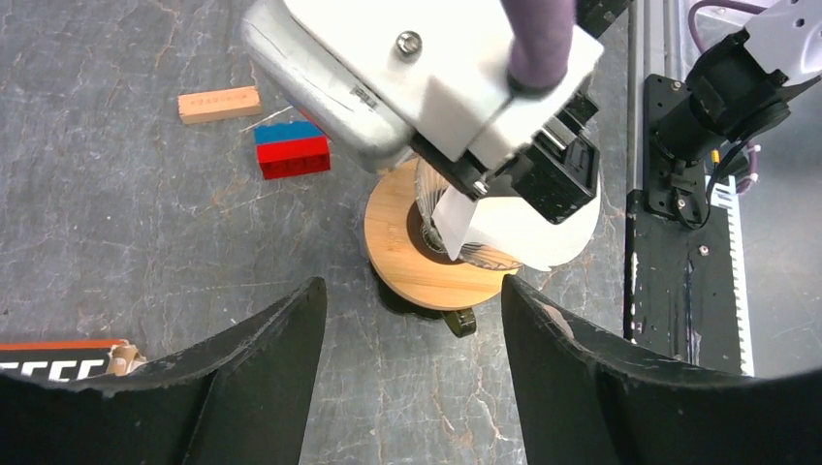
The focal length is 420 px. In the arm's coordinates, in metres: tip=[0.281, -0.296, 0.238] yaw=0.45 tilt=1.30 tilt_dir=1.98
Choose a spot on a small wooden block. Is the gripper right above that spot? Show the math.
Small wooden block: at (215, 106)
Where the gripper would land: (385, 362)
Error right in the picture ≈ -0.170 m
Error up in the picture ≈ 0.237 m
Picture right, in the arm's axes = (cos(yaw), sin(yaw)) = (cos(0.45), sin(0.45)) = (0.900, 0.435)
Picture up, in the arm's axes = (-sin(yaw), cos(yaw)) = (-0.435, 0.900)
Move = error right × picture right + error up × picture up = -0.170 × (0.900, 0.435) + 0.237 × (-0.435, 0.900) = (-0.256, 0.139) m
New position = tip + move = (0.281, -0.296) + (-0.256, 0.139) = (0.025, -0.157) m
Distance to move = √((-0.256)² + 0.139²) = 0.291 m
Lined up (within 0.02 m)? 0.291 ≥ 0.02, so no
